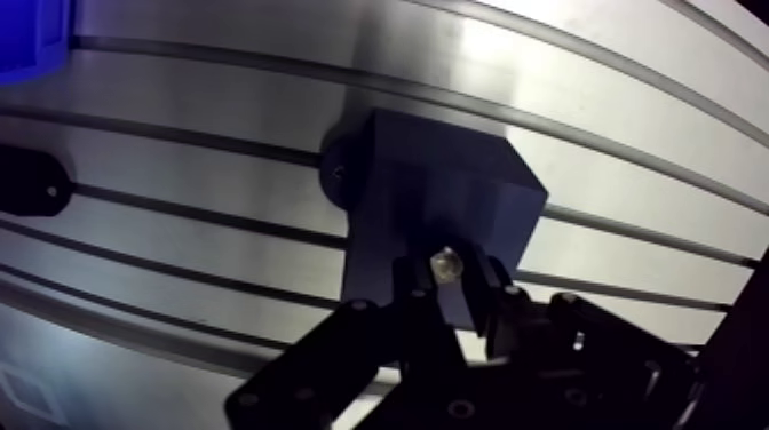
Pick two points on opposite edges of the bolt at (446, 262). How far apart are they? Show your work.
Actual span ≈ 1.5 cm
Edge pixels: (444, 247), (449, 282)
Span in pixels = sqrt((449 - 444)^2 + (282 - 247)^2) = 35 px
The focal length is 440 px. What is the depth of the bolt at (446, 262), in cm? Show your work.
Distance = focal length * actual span / span in pixels = 440 * 1.5 / 35 = 18.9 cm
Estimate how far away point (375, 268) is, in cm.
18.8
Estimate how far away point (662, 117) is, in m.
0.220
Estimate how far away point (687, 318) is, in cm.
30.2
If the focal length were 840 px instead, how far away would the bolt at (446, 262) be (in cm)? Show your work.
Distance = focal length * actual span / span in pixels = 840 * 1.5 / 35 = 36.0 cm
